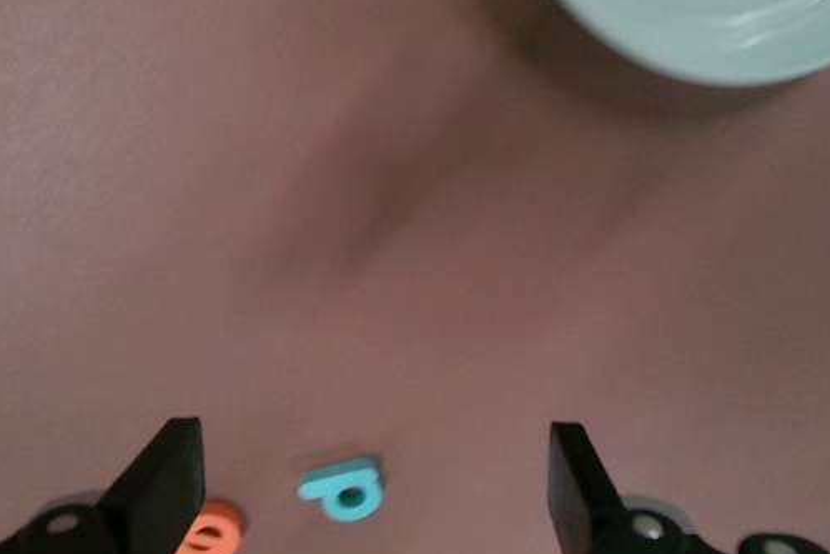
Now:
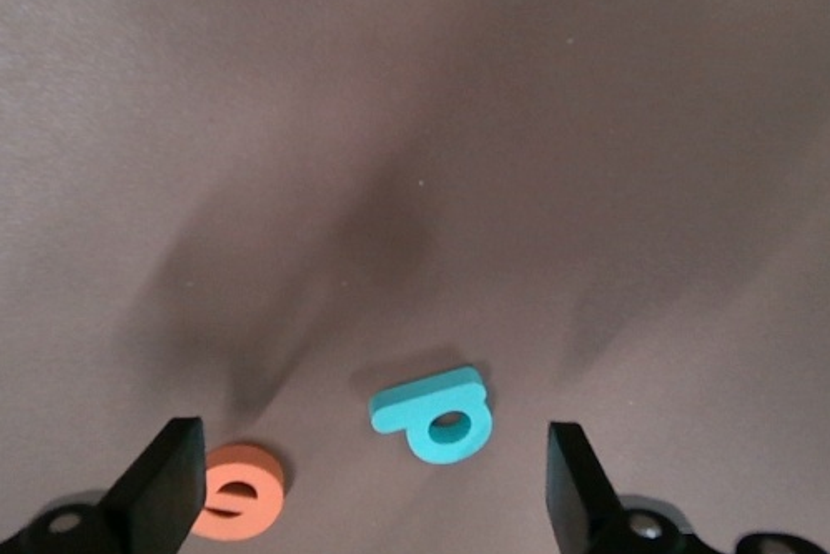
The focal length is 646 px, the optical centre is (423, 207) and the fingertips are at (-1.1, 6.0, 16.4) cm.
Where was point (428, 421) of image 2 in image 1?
[337, 493]
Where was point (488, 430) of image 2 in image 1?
[378, 500]
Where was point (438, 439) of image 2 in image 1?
[343, 505]
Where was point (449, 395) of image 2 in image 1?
[353, 475]
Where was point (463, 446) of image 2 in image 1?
[360, 510]
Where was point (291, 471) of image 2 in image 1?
[246, 521]
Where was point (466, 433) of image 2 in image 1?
[362, 502]
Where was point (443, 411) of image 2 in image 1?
[348, 486]
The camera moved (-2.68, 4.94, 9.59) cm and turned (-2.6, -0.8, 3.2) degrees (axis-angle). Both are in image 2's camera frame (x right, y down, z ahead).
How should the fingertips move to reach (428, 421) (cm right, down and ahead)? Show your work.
In image 1: (337, 493)
Lens distortion: small
Corrected for the turn = (337, 493) rotated by (2.6, 0.8, -3.2) degrees = (363, 462)
Disparity in x = 363 - 428 = -65 px
Pixels from centre = 363 - 423 = -60 px
Depth = (focal length * move right - pixels from centre * move ahead) / disparity = (646 * (-2.68) - (-60) * 9.59) / (-65) = (-1731.28 - (-575.4)) / (-65) = -1155.88 / (-65) = 17.8 cm
Right of the camera = (x - centre x) * depth / focal length = (428 - 423) * 17.8 / 646 = 0.1 cm
Down from the camera = (y - centre y) * depth / focal length = (421 - 207) * 17.8 / 646 = 5.9 cm
Offset = (right, down, depth) - fingertips = (0.1, 5.9, 17.8) - (-1.1, 6.0, 16.4) = (1.2, -0.1, 1.4) cm
Is that point where the fingertips would close? maybe
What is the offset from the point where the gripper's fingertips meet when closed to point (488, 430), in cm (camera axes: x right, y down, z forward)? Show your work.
In image 1: (378, 500)
Lens distortion: small
Corrected for the turn = (378, 500) rotated by (2.6, 0.8, -3.2) degrees = (403, 467)
Disparity in x = 403 - 488 = -85 px
Pixels from centre = 403 - 423 = -20 px
Depth = (focal length * move right - pixels from centre * move ahead) / disparity = (646 * (-2.68) - (-20) * 9.59) / (-85) = (-1731.28 - (-191.8)) / (-85) = -1539.48 / (-85) = 18.1 cm
Right of the camera = (x - centre x) * depth / focal length = (488 - 423) * 18.1 / 646 = 1.8 cm
Down from the camera = (y - centre y) * depth / focal length = (430 - 207) * 18.1 / 646 = 6.2 cm
Offset = (right, down, depth) - fingertips = (1.8, 6.2, 18.1) - (-1.1, 6.0, 16.4) = (2.9, 0.2, 1.7) cm
Is that point where the fingertips would close? no
